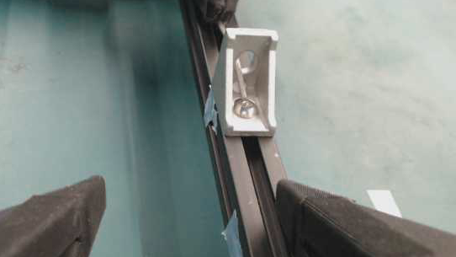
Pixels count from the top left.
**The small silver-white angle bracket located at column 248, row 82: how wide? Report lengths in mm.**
Approximately 24 mm

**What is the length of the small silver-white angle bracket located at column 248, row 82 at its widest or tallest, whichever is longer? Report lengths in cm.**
Approximately 3.8 cm

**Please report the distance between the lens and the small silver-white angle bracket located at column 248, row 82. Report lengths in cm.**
Approximately 20.3 cm

